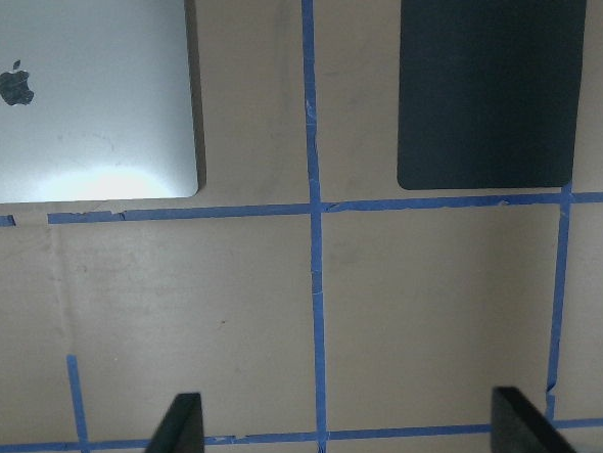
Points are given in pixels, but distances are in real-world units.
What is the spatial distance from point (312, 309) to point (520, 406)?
345 mm

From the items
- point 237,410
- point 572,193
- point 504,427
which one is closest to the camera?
point 504,427

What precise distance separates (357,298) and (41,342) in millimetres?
315

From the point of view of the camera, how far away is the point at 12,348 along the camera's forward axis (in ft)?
1.554

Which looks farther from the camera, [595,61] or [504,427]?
[595,61]

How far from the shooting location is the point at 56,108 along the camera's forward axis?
1.387ft

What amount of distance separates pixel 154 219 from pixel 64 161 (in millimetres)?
94

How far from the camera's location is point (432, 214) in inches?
17.71

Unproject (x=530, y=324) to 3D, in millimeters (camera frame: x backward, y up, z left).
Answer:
(-474, -99, -231)

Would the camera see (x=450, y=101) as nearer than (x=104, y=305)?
Yes

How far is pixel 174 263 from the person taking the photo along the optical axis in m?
0.457

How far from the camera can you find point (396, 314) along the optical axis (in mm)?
470

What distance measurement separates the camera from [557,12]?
41.1cm

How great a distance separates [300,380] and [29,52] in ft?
1.290

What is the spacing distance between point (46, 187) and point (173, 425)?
380 millimetres

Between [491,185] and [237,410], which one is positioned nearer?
[491,185]

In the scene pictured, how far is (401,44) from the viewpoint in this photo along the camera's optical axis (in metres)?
0.417

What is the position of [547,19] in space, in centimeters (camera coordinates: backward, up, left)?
(-41.2, 18.1, -21.5)

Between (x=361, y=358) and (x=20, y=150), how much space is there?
0.375 meters

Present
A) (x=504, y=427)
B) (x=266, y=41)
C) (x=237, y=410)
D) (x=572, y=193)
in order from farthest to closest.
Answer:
1. (x=237, y=410)
2. (x=572, y=193)
3. (x=266, y=41)
4. (x=504, y=427)

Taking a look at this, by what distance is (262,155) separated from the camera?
1.435 ft

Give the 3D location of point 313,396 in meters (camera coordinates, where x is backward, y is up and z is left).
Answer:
(-0.487, -0.174, -0.012)

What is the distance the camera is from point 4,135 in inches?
16.80
